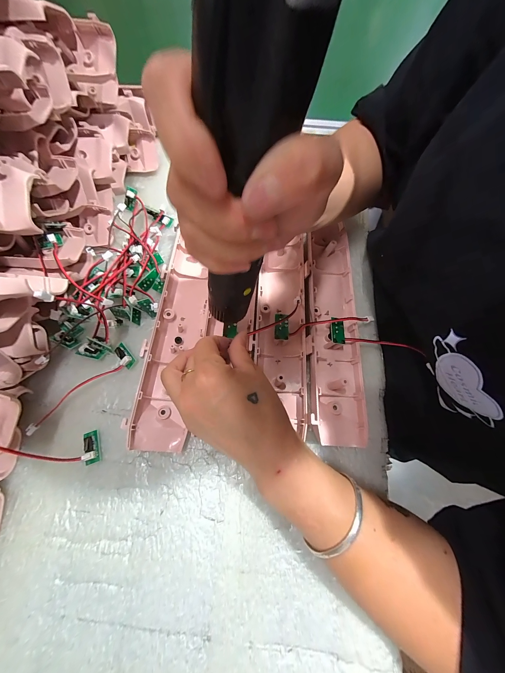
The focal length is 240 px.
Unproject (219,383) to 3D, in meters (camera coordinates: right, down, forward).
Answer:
(-0.022, 0.032, 0.166)

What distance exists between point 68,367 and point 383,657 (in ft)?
1.22

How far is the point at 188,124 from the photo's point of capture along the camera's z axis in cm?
8.2

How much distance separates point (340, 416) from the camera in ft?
0.78

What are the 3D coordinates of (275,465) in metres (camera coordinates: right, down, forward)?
(0.015, 0.088, 0.166)

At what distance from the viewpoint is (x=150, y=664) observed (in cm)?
18.2

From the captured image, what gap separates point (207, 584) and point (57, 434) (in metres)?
0.19

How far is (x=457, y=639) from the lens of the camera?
14.0 cm

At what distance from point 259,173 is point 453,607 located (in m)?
0.26

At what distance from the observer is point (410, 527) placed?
0.17m

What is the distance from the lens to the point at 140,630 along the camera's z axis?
189 mm

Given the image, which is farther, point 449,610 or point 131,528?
point 131,528

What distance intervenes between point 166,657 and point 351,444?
0.702 ft

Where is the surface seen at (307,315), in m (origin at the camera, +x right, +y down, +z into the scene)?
(0.060, -0.023, 0.266)

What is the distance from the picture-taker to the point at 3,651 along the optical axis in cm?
18.4

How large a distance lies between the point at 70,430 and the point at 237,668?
0.774 feet

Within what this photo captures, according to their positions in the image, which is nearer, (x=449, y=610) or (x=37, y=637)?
(x=449, y=610)

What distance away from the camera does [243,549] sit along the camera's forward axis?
20.6cm

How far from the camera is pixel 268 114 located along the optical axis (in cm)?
8.8

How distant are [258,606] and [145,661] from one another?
0.297 ft

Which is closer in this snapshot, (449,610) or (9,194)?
(449,610)
